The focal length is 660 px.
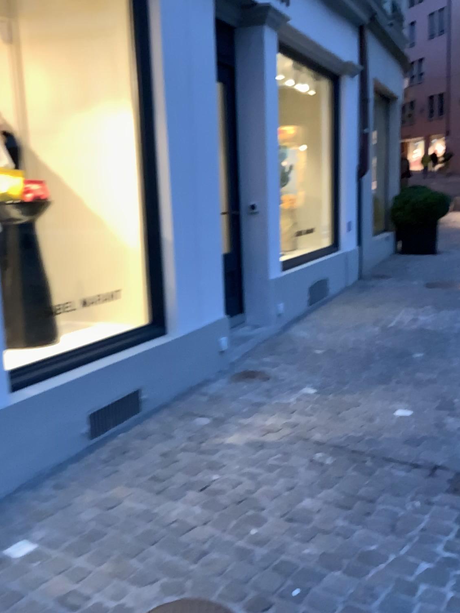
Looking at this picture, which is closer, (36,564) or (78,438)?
(36,564)

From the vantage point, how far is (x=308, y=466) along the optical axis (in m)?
3.03

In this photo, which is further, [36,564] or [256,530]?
[256,530]

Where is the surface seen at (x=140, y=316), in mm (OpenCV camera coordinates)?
(-580, 64, 4256)

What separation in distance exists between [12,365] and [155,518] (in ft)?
3.40

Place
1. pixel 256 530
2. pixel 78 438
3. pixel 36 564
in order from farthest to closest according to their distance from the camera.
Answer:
1. pixel 78 438
2. pixel 256 530
3. pixel 36 564

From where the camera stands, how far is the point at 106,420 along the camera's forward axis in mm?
3508

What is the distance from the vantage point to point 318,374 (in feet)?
14.3

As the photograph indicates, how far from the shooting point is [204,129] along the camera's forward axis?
14.2ft

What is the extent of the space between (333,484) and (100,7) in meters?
3.10

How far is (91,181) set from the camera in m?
4.21

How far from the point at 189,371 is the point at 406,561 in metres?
2.16

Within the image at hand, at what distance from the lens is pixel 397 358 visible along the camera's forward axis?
4.67 metres

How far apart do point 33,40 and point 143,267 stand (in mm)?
1619

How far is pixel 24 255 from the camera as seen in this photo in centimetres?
360

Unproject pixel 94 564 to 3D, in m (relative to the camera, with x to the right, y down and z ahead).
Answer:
(-0.47, 0.90, 2.31)

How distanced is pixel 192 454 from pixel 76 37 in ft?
8.74

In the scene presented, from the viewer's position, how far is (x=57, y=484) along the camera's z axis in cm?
291

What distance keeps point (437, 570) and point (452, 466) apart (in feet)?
2.81

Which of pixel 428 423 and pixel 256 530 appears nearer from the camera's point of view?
pixel 256 530

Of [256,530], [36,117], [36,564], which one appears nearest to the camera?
[36,564]

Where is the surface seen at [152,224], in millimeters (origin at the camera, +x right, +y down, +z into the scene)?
(-479, -508, 4069)

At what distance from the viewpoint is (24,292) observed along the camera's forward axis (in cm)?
361
